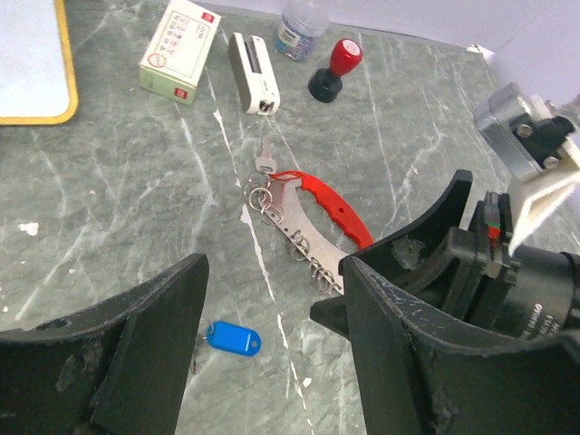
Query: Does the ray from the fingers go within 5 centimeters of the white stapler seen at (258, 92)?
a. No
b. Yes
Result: a
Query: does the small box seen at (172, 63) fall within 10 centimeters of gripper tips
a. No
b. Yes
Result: a
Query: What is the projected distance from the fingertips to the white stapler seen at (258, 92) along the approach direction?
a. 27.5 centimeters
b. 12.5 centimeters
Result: a
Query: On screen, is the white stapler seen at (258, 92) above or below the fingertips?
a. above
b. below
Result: a
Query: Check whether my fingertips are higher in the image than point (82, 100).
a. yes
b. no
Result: b
